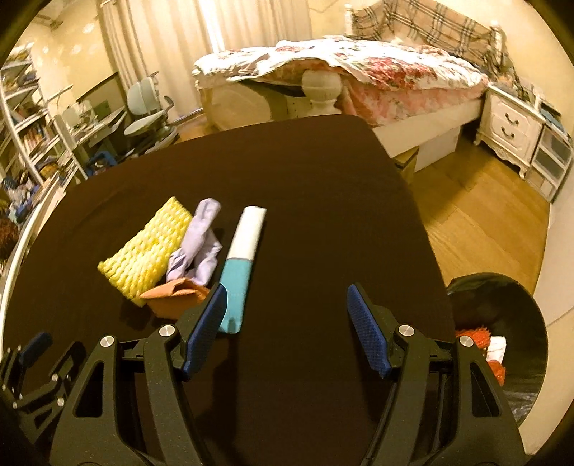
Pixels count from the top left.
Straight-line distance, the bed seen at 359,72 to the dark brown table seen at 323,186?
1) 27.6 centimeters 2) 42.6 centimeters
2
What distance is there between the crumpled lilac wrapper seen at 199,244 and pixel 103,164?
1) 333.4 centimeters 2) 575.7 centimeters 3) 193.1 centimeters
3
Where along the depth axis is the crumpled lilac wrapper seen at 199,244, counting from the camera?
1) 14.8 centimeters 2) 30.7 centimeters
1
Tell me how far into the scene the bed seen at 359,72 sits, measured from the camera.
1) 40.5 centimeters 2) 28.0 centimeters
1
depth of the dark brown table seen at 323,186
1) 7.5 centimeters 2) 30.3 centimeters 3) 11.9 centimeters 4) 19.0 centimeters
4
How far is pixel 411,316 from me, looking through this camera?
1) 17.8 centimeters 2) 10.8 centimeters 3) 29.4 centimeters
2
Depth check: is pixel 206,177 in front of pixel 134,101 from the camera's point of view?
1) No 2) Yes
2
